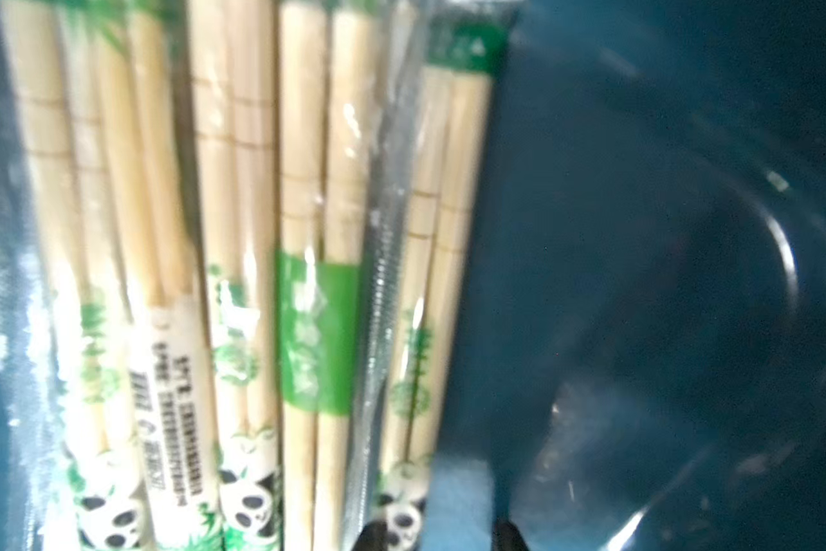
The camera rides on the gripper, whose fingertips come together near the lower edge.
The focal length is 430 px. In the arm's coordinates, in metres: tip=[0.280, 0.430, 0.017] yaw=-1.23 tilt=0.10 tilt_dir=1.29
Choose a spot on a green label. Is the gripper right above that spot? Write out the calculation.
Green label: pixel (465, 46)
Going straight down, the gripper lands at: (440, 531)
Error right in the image: about 0.003 m
Error up in the image: about 0.090 m
Image right, in the arm's axes = (cos(yaw), sin(yaw)) = (cos(-1.23), sin(-1.23)) = (0.334, -0.942)
Image up, in the arm's axes = (-sin(yaw), cos(yaw)) = (0.942, 0.334)
Move = error right * image right + error up * image up = 0.003 * (0.334, -0.942) + 0.090 * (0.942, 0.334) = (0.086, 0.027) m
New position = tip + move = (0.280, 0.430) + (0.086, 0.027) = (0.366, 0.457) m
Length of the move = sqrt(0.086^2 + 0.027^2) = 0.090 m
Lined up (within 0.02 m)? 0.090 >= 0.02, so no
